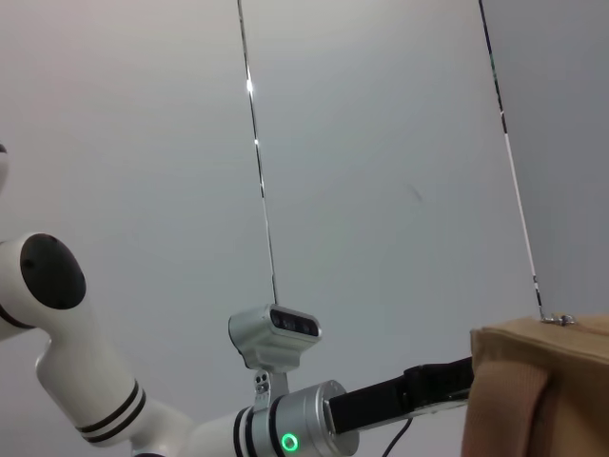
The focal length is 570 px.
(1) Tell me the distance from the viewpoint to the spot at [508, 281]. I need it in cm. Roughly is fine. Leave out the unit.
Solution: 94
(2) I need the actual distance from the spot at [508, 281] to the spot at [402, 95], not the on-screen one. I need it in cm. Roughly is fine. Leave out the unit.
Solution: 35
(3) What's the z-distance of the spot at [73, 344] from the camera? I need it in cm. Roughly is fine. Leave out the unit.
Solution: 48
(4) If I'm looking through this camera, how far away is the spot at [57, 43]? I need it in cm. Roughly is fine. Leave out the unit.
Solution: 83
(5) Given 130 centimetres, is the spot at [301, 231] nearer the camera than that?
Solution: yes
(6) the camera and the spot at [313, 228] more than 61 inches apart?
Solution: no
